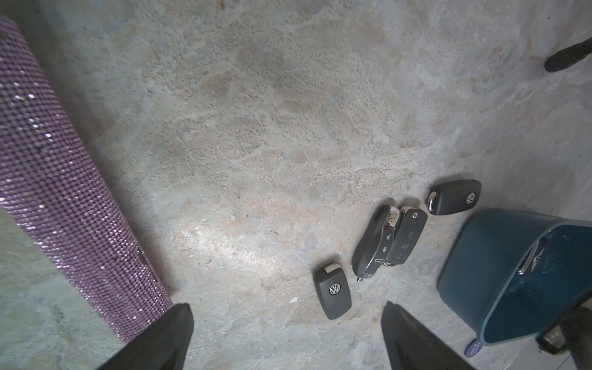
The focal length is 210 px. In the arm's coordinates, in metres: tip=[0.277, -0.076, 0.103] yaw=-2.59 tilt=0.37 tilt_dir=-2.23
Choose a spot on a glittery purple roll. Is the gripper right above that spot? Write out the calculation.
Glittery purple roll: pixel (64, 192)
Going straight down, the gripper lands at: (251, 221)
Error right in the image ≈ -0.096 m
Error up in the image ≈ 0.048 m
Image right, in the arm's axes = (cos(yaw), sin(yaw)) = (cos(-2.59), sin(-2.59)) = (-0.852, -0.524)
Image up, in the arm's axes = (-sin(yaw), cos(yaw)) = (0.524, -0.852)
Move = error right × image right + error up × image up = -0.096 × (-0.852, -0.524) + 0.048 × (0.524, -0.852) = (0.107, 0.009) m
Goal = tip + move = (0.277, -0.076) + (0.107, 0.009) = (0.384, -0.067) m
Length of the move = √(0.107² + 0.009²) = 0.107 m
Lined up (within 0.02 m)? 0.107 ≥ 0.02, so no
